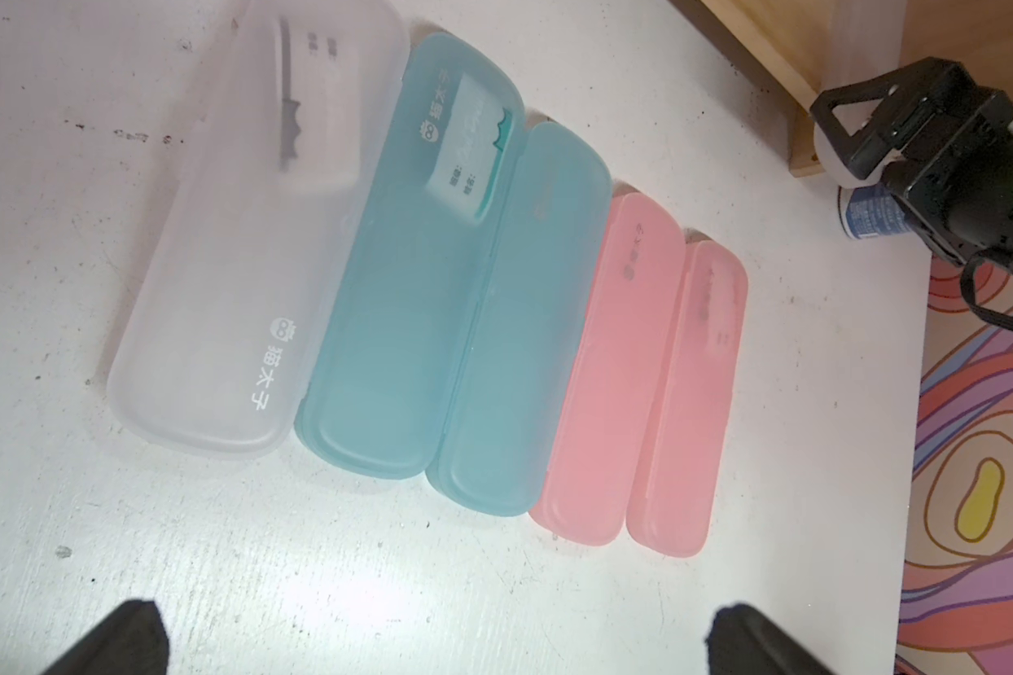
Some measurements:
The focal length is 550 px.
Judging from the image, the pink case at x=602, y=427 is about 8.7 inches long.
